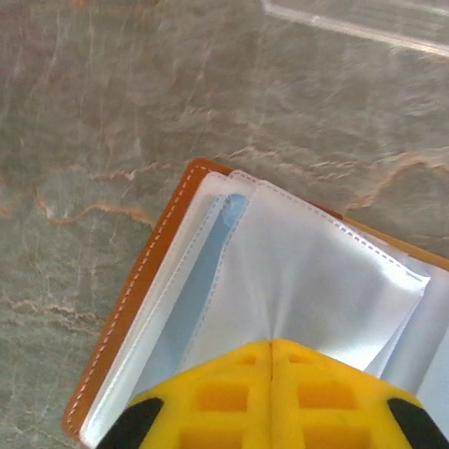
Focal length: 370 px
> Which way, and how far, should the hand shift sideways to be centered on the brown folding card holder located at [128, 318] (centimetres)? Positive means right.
-5.1
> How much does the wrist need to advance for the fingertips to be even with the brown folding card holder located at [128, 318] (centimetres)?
3.1
